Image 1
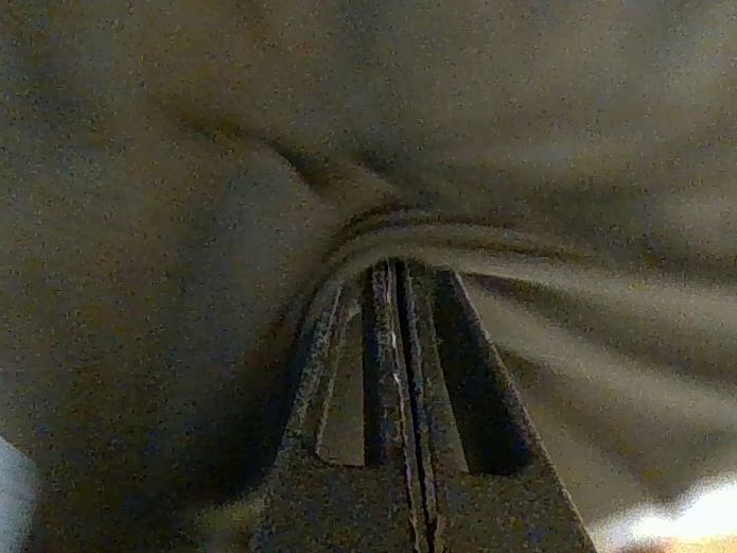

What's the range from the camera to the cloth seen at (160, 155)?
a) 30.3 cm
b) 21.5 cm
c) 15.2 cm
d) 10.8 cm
d) 10.8 cm
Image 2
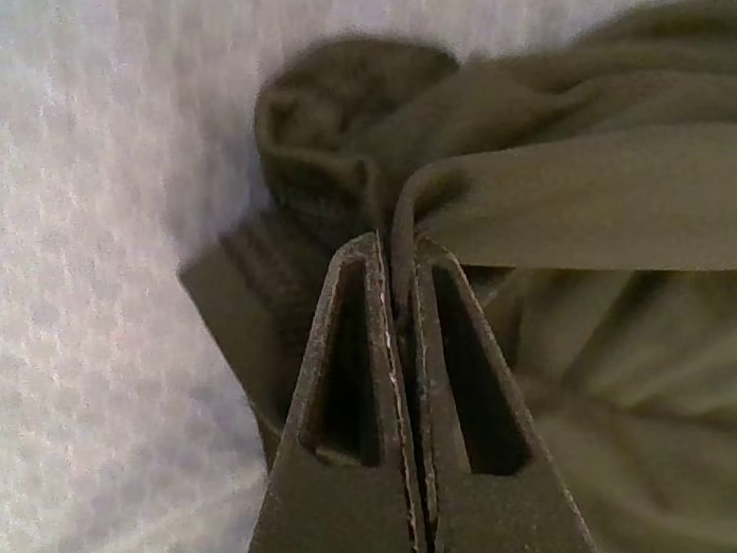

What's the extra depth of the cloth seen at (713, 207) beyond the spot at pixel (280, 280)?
2.3 cm
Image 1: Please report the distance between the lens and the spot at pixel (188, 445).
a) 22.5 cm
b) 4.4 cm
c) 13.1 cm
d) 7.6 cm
c) 13.1 cm
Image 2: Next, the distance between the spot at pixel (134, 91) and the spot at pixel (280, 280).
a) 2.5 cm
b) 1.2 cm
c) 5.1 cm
c) 5.1 cm
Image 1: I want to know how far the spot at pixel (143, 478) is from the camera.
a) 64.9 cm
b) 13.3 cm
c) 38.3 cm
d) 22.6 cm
b) 13.3 cm
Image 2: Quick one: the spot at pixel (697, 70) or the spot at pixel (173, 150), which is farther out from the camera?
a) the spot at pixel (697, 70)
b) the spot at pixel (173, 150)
a) the spot at pixel (697, 70)
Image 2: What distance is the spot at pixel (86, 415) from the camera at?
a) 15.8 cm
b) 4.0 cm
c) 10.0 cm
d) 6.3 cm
a) 15.8 cm
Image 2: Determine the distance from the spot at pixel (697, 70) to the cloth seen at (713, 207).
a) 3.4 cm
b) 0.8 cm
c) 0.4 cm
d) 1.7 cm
a) 3.4 cm
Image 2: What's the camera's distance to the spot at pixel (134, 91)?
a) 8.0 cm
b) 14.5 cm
b) 14.5 cm
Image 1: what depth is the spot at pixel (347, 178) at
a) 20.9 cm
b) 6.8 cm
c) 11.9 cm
c) 11.9 cm
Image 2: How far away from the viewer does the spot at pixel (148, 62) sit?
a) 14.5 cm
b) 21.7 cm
a) 14.5 cm
